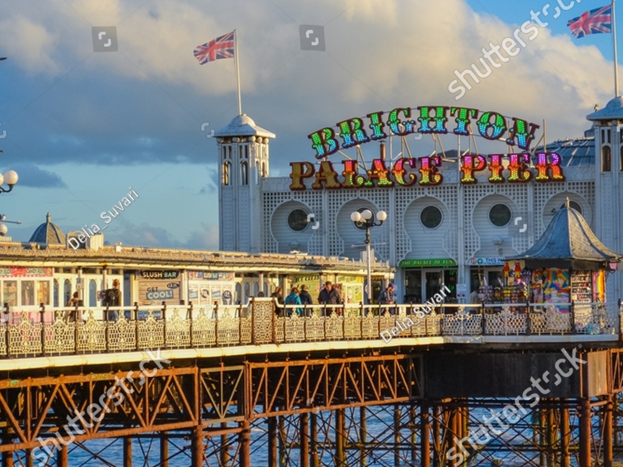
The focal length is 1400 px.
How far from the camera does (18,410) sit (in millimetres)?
28458

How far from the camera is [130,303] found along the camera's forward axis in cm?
4373

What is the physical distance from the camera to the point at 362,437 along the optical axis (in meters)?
58.1

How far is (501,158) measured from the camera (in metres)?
79.3

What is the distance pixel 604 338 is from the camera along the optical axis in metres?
40.5

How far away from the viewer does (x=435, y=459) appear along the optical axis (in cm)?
4425

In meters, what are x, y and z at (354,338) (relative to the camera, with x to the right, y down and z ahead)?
(1.13, 2.76, 36.78)

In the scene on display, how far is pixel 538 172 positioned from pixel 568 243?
34.7m

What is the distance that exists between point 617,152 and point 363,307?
146ft

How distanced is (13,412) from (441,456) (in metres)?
18.3

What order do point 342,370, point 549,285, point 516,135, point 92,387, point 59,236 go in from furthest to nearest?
point 516,135, point 59,236, point 549,285, point 342,370, point 92,387

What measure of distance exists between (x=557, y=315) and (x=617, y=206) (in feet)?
126

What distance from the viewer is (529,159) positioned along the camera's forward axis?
258 ft

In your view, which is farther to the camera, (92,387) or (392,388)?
(392,388)

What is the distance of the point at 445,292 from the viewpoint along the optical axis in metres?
76.3

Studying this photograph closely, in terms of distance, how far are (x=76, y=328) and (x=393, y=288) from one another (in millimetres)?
24250

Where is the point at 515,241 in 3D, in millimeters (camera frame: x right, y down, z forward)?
(11586, 441, 79494)

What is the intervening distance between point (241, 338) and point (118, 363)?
367 cm

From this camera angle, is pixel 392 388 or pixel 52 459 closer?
pixel 392 388

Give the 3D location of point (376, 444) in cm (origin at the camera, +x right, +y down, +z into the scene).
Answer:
(227, 742, 4928)

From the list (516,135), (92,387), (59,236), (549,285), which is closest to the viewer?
(92,387)

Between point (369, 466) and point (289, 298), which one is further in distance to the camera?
point (369, 466)

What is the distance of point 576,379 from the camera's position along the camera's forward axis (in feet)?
132
